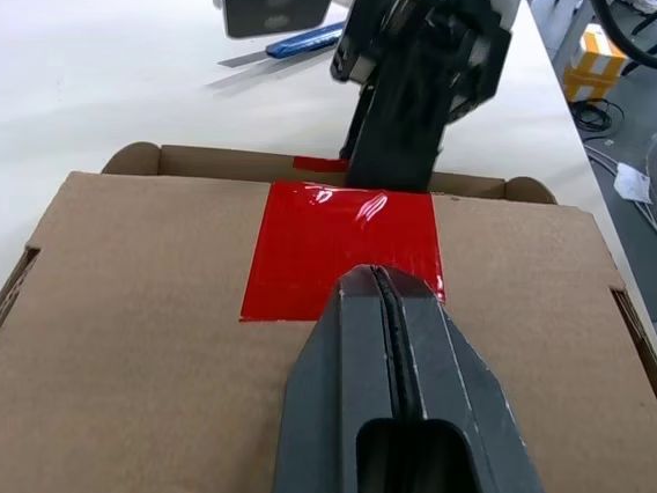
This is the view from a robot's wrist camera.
Prompt: what depth is the blue cutter at pixel [302, 45] at
(in inches) Answer in a sentence.
Response: The picture puts the blue cutter at pixel [302, 45] at a depth of 11.5 inches.

Prompt: checking depth order, the spot at pixel [303, 245] or the spot at pixel [226, 414] nearer the camera? Answer in a sentence.
Response: Between the spot at pixel [303, 245] and the spot at pixel [226, 414], the one closer to the camera is the spot at pixel [226, 414].

Prompt: how far the blue cutter at pixel [302, 45] from the spot at pixel [458, 37]
(in inches) Answer in a sentence.
Response: Measured point to point, the blue cutter at pixel [302, 45] and the spot at pixel [458, 37] are 6.8 inches apart.

Prompt: Which object has the greater depth, the spot at pixel [458, 37] or the spot at pixel [566, 160]? Answer in a sentence.
Response: Comparing how far the spot at pixel [458, 37] and the spot at pixel [566, 160] are from the camera, the farther is the spot at pixel [566, 160].

Prompt: Can you tell how far the spot at pixel [643, 392] is from the camera (inches)? Answer in a sentence.
Response: The picture puts the spot at pixel [643, 392] at a depth of 3.7 inches.

Prompt: Of the spot at pixel [612, 331] and the spot at pixel [293, 190], which has the smaller depth? Answer in a sentence.
Response: Of the spot at pixel [612, 331] and the spot at pixel [293, 190], the camera is closer to the spot at pixel [612, 331].

